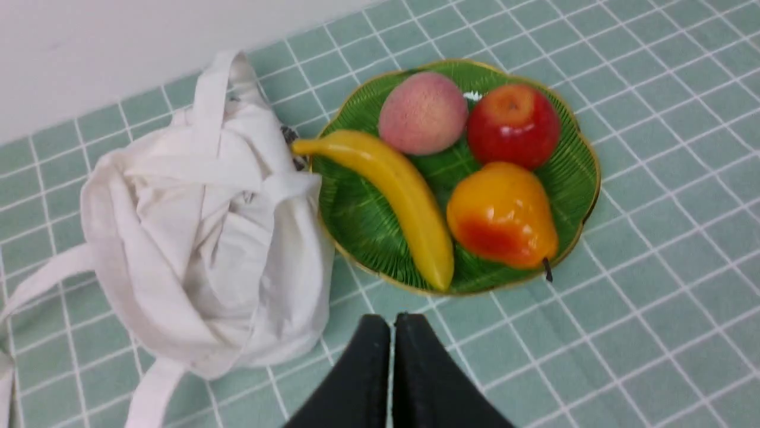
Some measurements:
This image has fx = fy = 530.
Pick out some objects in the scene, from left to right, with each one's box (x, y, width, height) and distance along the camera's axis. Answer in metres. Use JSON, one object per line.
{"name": "white cloth bag", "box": [0, 51, 334, 377], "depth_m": 0.473}
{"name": "yellow banana", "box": [292, 130, 162, 161], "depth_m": 0.438}
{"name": "green plate", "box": [311, 60, 290, 234], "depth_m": 0.486}
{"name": "pink peach", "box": [378, 72, 90, 83], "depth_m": 0.459}
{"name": "red apple", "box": [467, 84, 93, 87], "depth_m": 0.444}

